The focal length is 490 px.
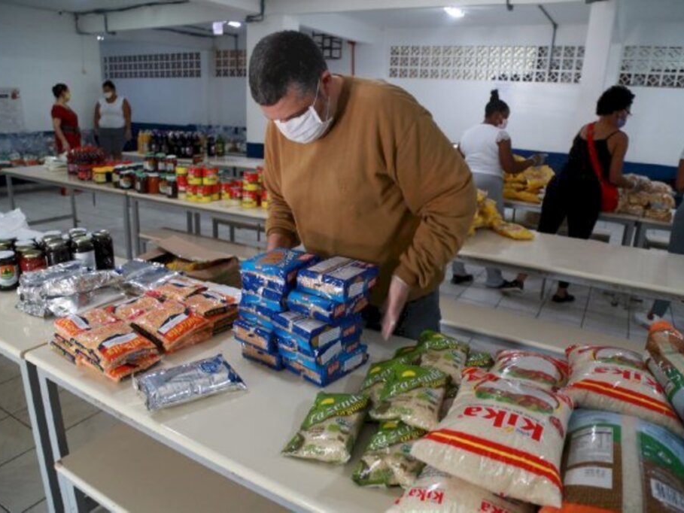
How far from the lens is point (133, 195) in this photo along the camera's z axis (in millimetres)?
3982

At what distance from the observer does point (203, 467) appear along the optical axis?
4.68 ft

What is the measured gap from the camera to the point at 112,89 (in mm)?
7179

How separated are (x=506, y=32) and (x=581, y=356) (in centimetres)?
816

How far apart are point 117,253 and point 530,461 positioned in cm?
498

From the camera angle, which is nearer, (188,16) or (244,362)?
(244,362)

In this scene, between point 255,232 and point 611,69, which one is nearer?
point 255,232

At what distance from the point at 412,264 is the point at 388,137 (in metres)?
0.36

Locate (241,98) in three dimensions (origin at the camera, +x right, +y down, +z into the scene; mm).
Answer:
(-2132, -3355, 10448)

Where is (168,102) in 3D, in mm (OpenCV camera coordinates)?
(-3969, -3528, 11206)

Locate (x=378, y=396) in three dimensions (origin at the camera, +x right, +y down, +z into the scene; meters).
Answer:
(0.08, 0.31, 1.10)

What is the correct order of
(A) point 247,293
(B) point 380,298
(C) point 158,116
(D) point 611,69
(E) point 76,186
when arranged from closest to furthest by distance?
(A) point 247,293
(B) point 380,298
(E) point 76,186
(D) point 611,69
(C) point 158,116

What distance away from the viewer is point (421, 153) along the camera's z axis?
4.49 feet

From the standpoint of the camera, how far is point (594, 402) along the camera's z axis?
0.94 meters

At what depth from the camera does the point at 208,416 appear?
114 centimetres

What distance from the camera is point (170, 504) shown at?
130 cm

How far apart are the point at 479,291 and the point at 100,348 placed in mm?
3689

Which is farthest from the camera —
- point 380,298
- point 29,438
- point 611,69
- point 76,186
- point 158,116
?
point 158,116

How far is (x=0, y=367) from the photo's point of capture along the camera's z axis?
2.84 m

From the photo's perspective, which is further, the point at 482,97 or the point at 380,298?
the point at 482,97

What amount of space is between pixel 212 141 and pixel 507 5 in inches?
150

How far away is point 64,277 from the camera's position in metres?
1.65

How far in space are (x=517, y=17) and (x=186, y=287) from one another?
7434 millimetres
